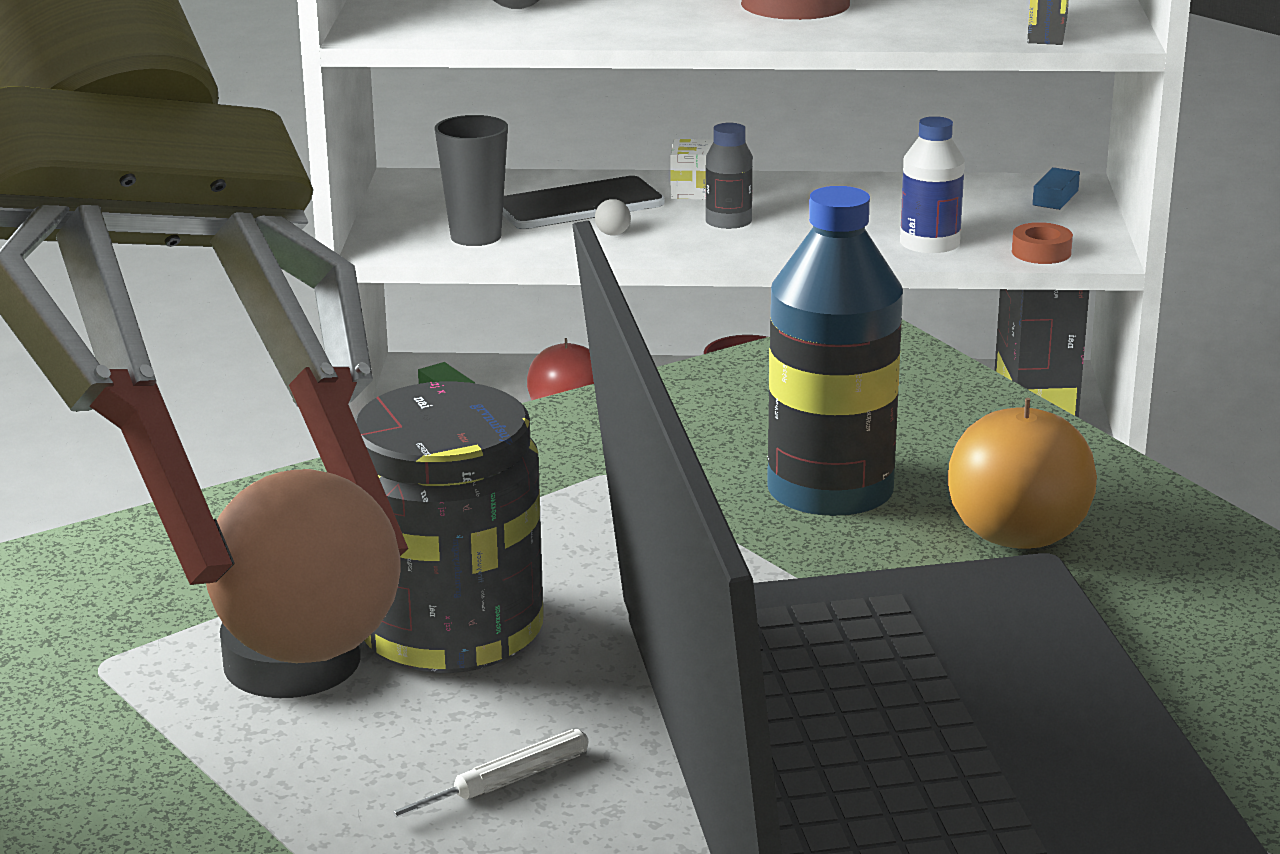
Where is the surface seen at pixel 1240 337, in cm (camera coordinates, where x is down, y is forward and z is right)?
(-13.3, 345.5, 89.0)

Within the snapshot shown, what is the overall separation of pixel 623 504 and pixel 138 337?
38.2 centimetres

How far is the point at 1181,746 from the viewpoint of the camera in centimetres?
99.7

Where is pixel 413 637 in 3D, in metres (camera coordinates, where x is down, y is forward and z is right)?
(0.096, 1.063, -0.103)

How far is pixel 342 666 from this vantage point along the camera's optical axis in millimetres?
1067

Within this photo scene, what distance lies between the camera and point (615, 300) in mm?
948

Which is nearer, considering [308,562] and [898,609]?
[308,562]

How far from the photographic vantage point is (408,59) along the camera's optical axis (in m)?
2.013

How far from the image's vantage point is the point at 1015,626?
1086 millimetres

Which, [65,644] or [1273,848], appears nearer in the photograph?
[1273,848]

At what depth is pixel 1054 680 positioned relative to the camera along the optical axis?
1045 mm

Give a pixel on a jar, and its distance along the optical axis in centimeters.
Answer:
(458, 524), 103.6 centimeters

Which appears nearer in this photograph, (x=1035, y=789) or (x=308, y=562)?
(x=308, y=562)

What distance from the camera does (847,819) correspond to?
952 millimetres

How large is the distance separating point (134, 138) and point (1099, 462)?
0.690 metres

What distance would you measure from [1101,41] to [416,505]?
1.160 m

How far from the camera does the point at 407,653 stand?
3.506 ft

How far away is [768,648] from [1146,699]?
0.171 meters

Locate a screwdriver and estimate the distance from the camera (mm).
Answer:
(510, 768), 991 mm
